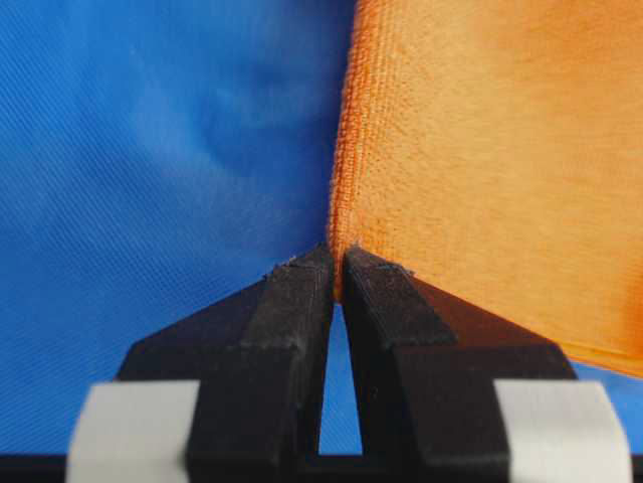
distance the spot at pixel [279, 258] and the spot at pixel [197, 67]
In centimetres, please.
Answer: roughly 6.1 centimetres
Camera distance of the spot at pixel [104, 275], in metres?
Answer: roughly 0.188 metres
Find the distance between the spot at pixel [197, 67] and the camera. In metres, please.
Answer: roughly 0.187 metres
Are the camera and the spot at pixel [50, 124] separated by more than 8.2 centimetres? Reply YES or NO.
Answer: YES
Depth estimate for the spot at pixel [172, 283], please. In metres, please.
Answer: roughly 0.191 metres
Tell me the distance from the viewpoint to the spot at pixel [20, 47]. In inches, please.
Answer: roughly 7.1 inches
